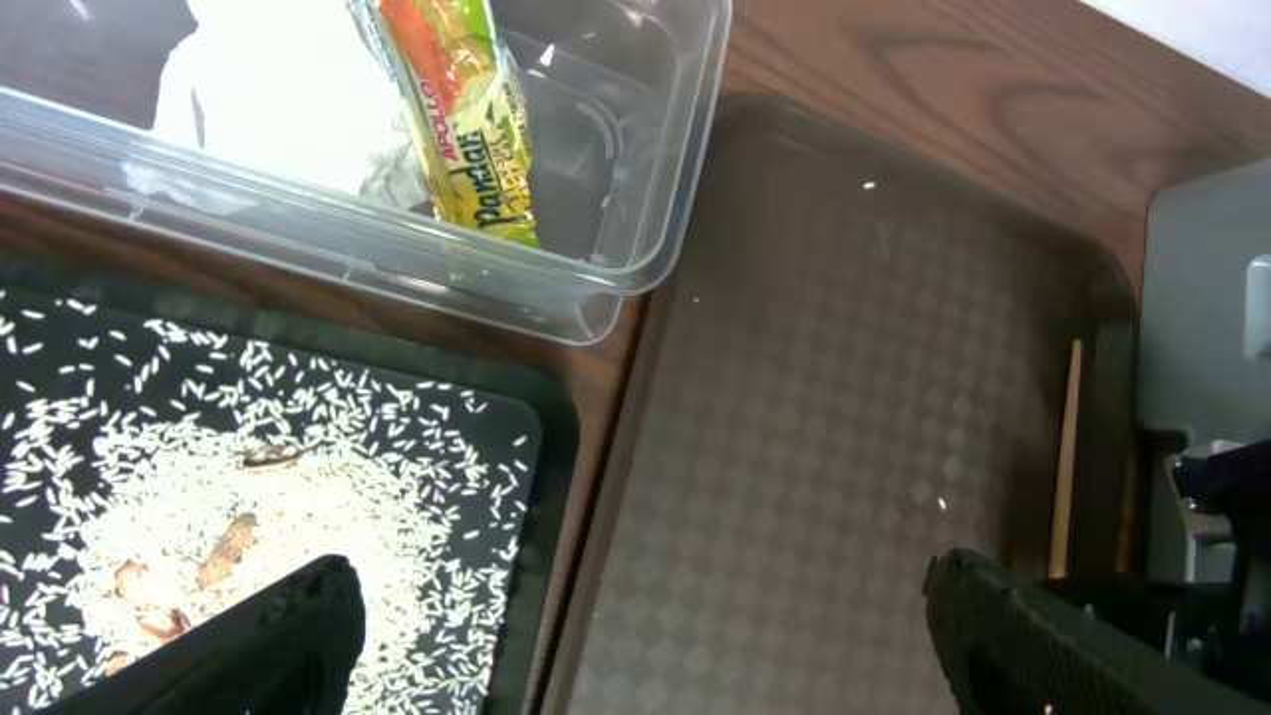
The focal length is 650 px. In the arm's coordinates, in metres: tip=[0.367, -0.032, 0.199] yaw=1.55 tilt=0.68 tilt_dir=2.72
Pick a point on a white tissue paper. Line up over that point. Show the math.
White tissue paper: at (281, 100)
Going straight down, the gripper lands at: (500, 501)
Gap right in the image ≈ -0.100 m
Gap up in the image ≈ 0.168 m
Image right, in the arm's axes = (cos(yaw), sin(yaw)) = (cos(1.55), sin(1.55)) = (0.021, 1.000)
Image up, in the arm's axes = (-sin(yaw), cos(yaw)) = (-1.000, 0.021)
Move = gap right × image right + gap up × image up = -0.100 × (0.021, 1.000) + 0.168 × (-1.000, 0.021) = (-0.170, -0.096) m
New position = tip + move = (0.367, -0.032) + (-0.170, -0.096) = (0.197, -0.128) m
Length of the move = √((-0.170)² + (-0.096)²) = 0.195 m
Already lined up (within 0.02 m)? 0.195 ≥ 0.02, so no
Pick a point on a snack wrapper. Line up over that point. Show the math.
Snack wrapper: at (429, 38)
Going straight down, the gripper lands at: (500, 501)
Gap right in the image ≈ -0.040 m
Gap up in the image ≈ 0.183 m
Image right, in the arm's axes = (cos(yaw), sin(yaw)) = (cos(1.55), sin(1.55)) = (0.021, 1.000)
Image up, in the arm's axes = (-sin(yaw), cos(yaw)) = (-1.000, 0.021)
Move = gap right × image right + gap up × image up = -0.040 × (0.021, 1.000) + 0.183 × (-1.000, 0.021) = (-0.184, -0.036) m
New position = tip + move = (0.367, -0.032) + (-0.184, -0.036) = (0.183, -0.068) m
Length of the move = √((-0.184)² + (-0.036)²) = 0.187 m
Already lined up (within 0.02 m)? 0.187 ≥ 0.02, so no
